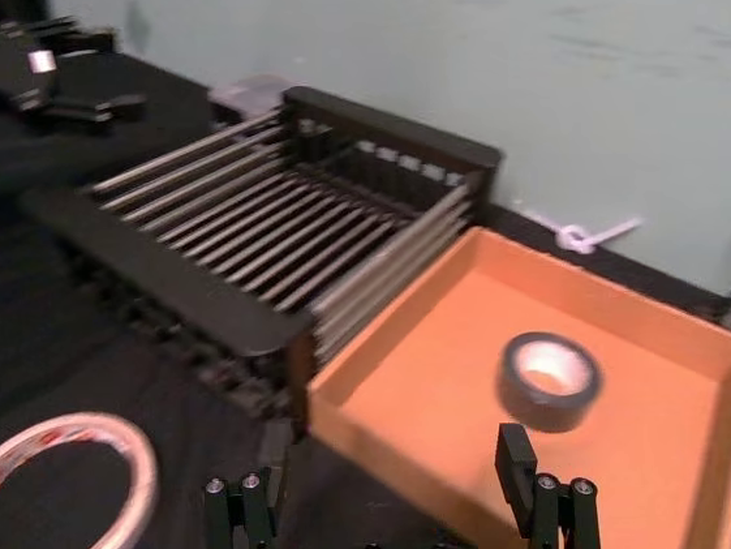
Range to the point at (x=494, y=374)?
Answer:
0.332m
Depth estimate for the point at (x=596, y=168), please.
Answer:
0.425m
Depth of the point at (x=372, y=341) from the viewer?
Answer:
0.308m
